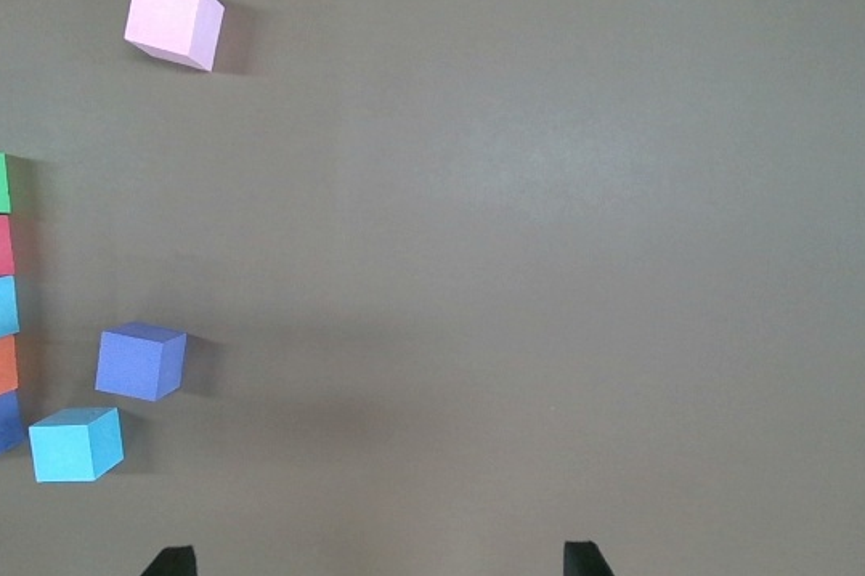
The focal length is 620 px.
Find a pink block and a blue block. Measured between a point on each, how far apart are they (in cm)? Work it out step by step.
Pink block: pixel (174, 20), depth ≈ 54.5 cm
Blue block: pixel (138, 356), depth ≈ 59.6 cm
Offset across the image ≈ 30.5 cm
Depth offset = 59.6 − 54.5 = 5.1 cm
Total distance = √(offset across the image² + depth offset²) = √(30.5² + 5.1²) = 30.9 cm
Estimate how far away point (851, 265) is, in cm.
62.1
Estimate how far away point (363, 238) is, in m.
0.63
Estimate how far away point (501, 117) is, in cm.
60.8
